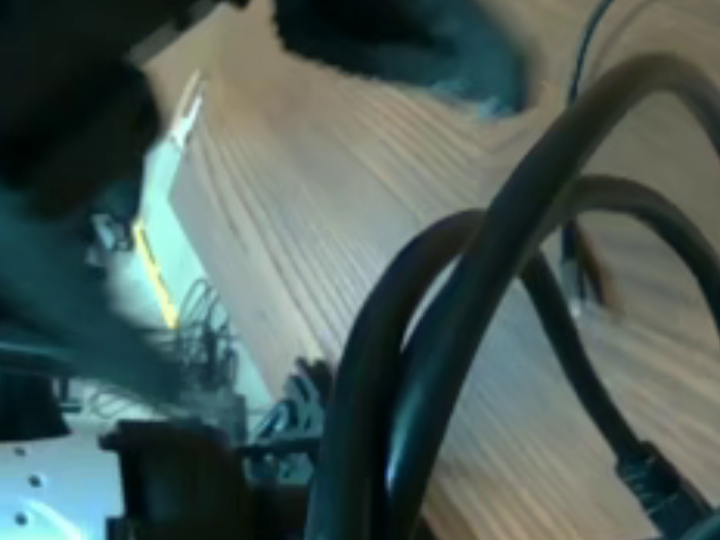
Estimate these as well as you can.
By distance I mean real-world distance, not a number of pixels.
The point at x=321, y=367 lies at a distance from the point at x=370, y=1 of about 475 mm.
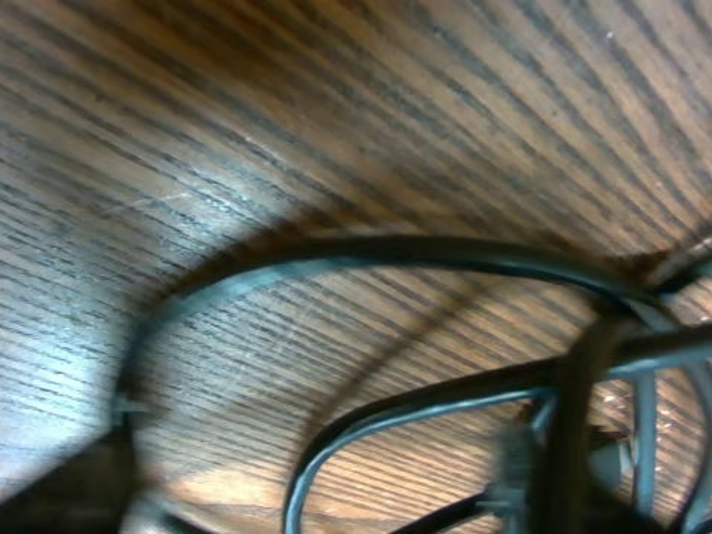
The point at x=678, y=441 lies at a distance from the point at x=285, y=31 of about 127 mm.
